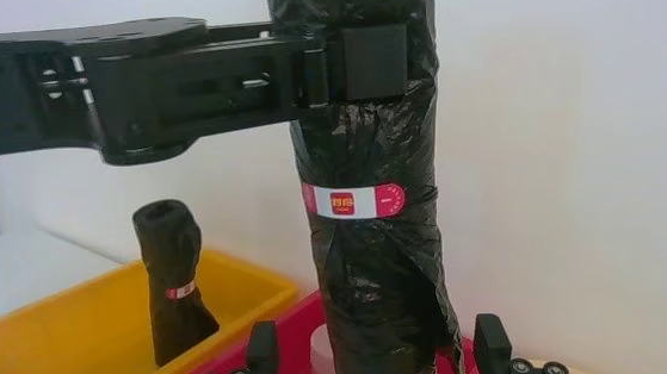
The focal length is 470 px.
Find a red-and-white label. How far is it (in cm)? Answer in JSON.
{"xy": [383, 200], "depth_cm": 13.7}
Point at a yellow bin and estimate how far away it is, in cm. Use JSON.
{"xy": [62, 365], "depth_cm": 43.9}
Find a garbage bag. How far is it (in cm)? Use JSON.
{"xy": [364, 153], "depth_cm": 13.4}
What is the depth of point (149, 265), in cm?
39.5
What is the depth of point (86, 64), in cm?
10.7
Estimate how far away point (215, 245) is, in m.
0.539
